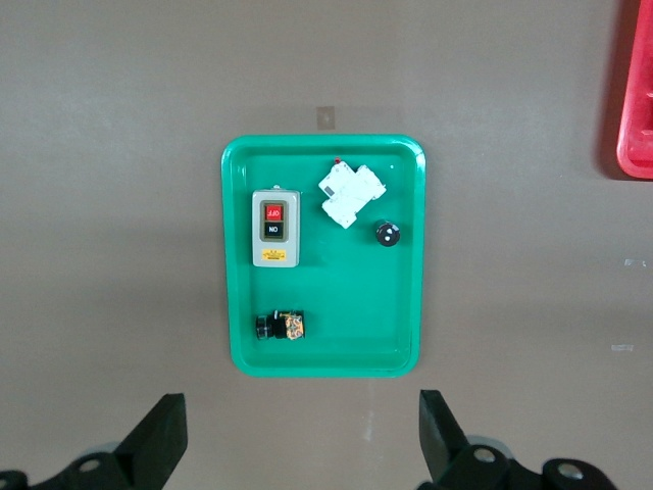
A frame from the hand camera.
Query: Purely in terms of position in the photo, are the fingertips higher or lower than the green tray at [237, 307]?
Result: The fingertips are lower in the photo.
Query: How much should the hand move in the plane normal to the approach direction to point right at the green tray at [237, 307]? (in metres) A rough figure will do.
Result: Go 0.12 meters left and 0.05 meters down.
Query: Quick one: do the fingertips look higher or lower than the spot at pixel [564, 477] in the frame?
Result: In the frame, the fingertips appear higher than the spot at pixel [564, 477].
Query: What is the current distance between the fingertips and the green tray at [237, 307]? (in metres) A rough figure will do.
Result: I estimate 0.39 meters.
